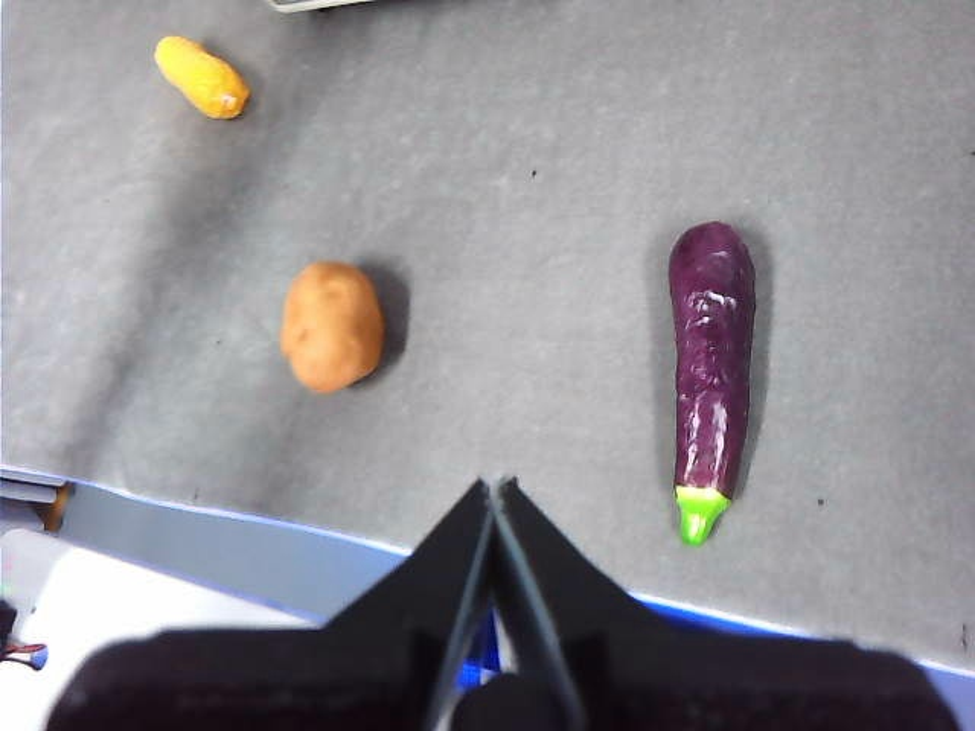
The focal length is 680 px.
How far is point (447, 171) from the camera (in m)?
0.49
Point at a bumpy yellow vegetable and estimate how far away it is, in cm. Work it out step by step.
Position in the image: (204, 76)
Endpoints: (184, 94), (216, 58)
Apparent span = sqrt((216 - 184)^2 + (94 - 58)^2) = 48 px
True span ≈ 4.2 cm
Distance from the camera = focal length * true span / apparent span = 680 * 4.2 / 48 = 59.5 cm
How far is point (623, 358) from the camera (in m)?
0.40
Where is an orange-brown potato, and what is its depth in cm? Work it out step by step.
Position in the image: (332, 328)
Endpoints: (332, 262), (332, 390)
Apparent span = 390 - 262 = 128 px
True span ≈ 8.4 cm
Distance from the camera = focal length * true span / apparent span = 680 * 8.4 / 128 = 44.6 cm
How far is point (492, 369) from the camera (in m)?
0.43
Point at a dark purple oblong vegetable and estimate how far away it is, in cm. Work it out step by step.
Position in the image: (712, 273)
Endpoints: (710, 223), (718, 515)
Apparent span = sqrt((718 - 710)^2 + (515 - 223)^2) = 292 px
True span ≈ 15.2 cm
Distance from the camera = focal length * true span / apparent span = 680 * 15.2 / 292 = 35.4 cm
